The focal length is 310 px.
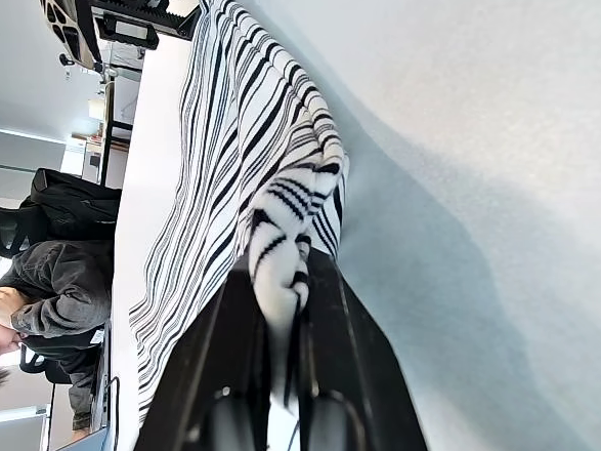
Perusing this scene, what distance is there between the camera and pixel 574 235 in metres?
0.07

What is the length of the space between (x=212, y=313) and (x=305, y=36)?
146 mm

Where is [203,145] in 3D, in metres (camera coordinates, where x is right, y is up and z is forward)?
(-0.069, 0.057, 0.223)

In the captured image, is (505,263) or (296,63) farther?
(296,63)

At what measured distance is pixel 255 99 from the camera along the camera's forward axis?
0.532 ft

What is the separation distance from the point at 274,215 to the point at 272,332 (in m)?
0.03

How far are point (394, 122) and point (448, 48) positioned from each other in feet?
0.08

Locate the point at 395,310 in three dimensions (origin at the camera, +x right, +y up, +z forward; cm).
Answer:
(2.9, -2.6, 9.5)

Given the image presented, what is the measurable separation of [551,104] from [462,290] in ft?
0.16

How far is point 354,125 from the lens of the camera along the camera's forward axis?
12.2cm

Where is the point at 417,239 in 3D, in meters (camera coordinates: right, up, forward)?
(0.035, -0.004, 0.093)

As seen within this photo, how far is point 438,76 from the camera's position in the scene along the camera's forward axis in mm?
98

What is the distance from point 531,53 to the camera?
0.262 feet

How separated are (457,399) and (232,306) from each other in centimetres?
6.3

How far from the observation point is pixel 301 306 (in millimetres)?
62

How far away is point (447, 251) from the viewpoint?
0.282 ft

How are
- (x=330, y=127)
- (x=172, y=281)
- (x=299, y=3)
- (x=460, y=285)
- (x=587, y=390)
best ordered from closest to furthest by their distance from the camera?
(x=587, y=390)
(x=460, y=285)
(x=330, y=127)
(x=299, y=3)
(x=172, y=281)

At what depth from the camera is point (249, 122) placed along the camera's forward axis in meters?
0.16

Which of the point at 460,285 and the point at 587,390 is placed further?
the point at 460,285

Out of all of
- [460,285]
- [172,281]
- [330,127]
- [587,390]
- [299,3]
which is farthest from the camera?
[172,281]

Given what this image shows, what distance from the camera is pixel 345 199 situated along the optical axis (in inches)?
4.63

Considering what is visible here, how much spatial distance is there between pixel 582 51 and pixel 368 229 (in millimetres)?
67

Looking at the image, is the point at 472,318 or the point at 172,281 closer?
the point at 472,318
